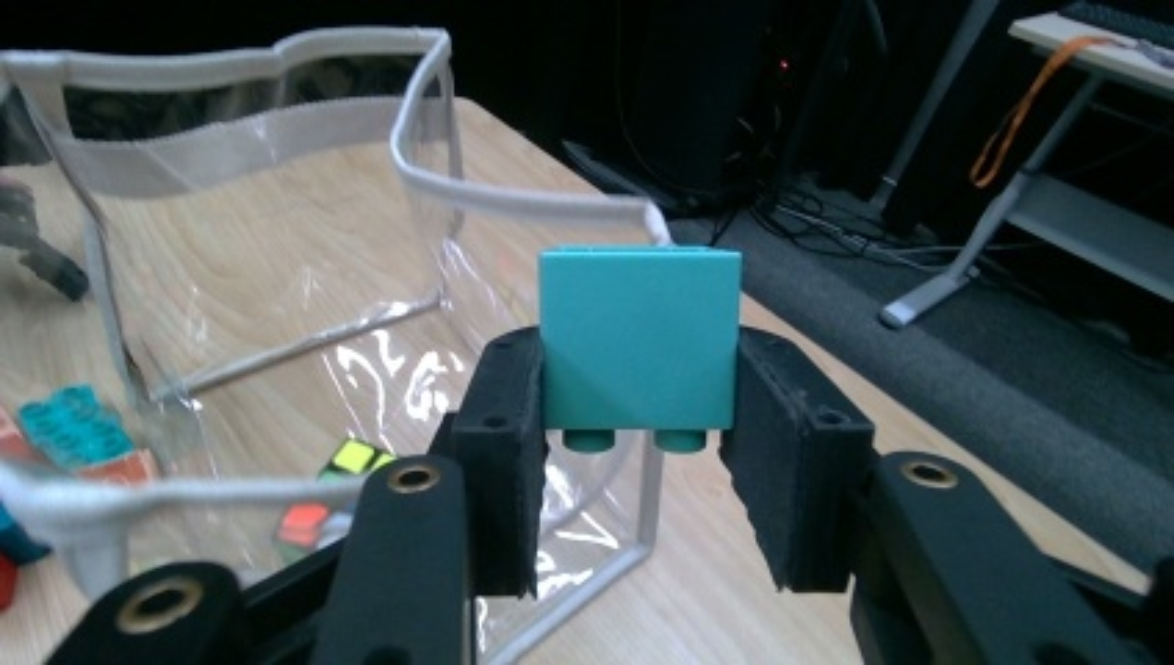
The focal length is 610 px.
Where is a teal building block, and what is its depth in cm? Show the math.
Location: (638, 303)
Edges: (544, 349), (735, 349)
Apparent size = 735 − 544 = 191 px
Real size ≈ 3.0 cm
Distance from the camera = focal length × real size / apparent size = 610 × 3.0 / 191 = 9.6 cm
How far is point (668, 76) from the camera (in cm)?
158.9
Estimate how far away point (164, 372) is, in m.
0.370
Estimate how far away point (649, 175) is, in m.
1.784
